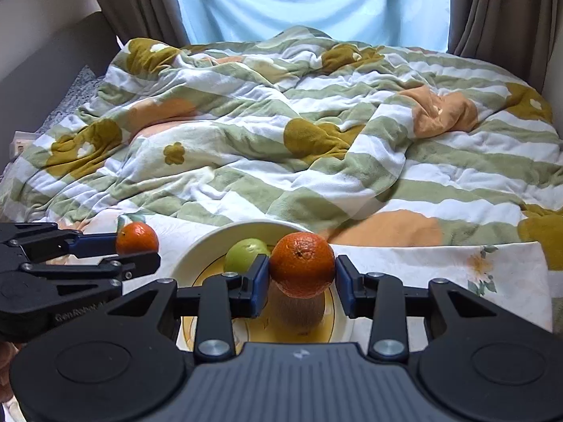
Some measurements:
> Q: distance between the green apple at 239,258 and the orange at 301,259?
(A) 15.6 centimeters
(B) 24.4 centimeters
A
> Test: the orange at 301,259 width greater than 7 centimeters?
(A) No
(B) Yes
A
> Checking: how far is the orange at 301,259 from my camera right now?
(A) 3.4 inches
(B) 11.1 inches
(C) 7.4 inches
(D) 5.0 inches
D
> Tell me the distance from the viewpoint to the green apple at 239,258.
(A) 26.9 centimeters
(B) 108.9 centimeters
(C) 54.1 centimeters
A
